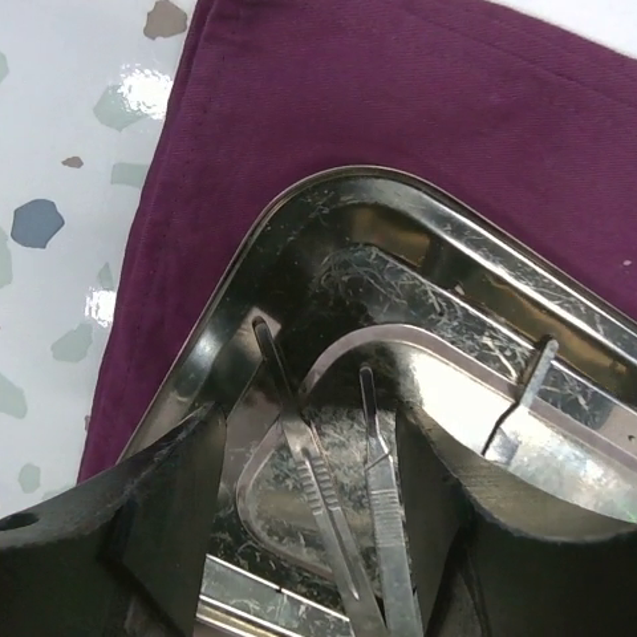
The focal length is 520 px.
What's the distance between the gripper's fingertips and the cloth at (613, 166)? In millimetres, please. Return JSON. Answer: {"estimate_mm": 106}
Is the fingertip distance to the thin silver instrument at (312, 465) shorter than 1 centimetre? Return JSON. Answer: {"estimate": false}
